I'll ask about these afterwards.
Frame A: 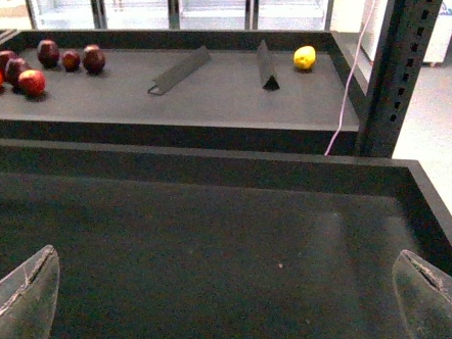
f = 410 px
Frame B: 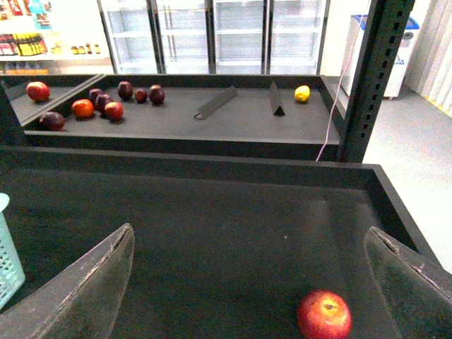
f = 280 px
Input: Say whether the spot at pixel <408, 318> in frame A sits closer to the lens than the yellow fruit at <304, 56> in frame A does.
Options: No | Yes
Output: Yes
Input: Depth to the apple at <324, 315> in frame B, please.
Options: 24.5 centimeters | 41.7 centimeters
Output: 41.7 centimeters
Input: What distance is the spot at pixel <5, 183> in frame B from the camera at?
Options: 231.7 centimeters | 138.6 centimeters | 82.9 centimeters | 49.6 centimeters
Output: 82.9 centimeters
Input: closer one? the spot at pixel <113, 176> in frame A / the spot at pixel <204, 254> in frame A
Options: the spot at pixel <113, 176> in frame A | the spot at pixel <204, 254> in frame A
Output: the spot at pixel <204, 254> in frame A
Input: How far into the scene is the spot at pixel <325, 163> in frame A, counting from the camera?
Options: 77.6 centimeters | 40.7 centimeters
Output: 77.6 centimeters
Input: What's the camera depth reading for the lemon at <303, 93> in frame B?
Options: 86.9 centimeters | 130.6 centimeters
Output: 130.6 centimeters
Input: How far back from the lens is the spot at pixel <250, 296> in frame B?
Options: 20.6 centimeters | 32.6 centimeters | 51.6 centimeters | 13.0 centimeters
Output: 51.6 centimeters
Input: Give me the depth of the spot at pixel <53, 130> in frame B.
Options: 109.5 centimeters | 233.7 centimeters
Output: 109.5 centimeters
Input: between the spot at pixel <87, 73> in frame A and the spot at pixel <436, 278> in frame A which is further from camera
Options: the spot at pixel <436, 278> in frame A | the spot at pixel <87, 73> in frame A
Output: the spot at pixel <87, 73> in frame A
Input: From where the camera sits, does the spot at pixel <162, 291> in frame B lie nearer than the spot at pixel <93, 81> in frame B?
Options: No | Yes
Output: Yes
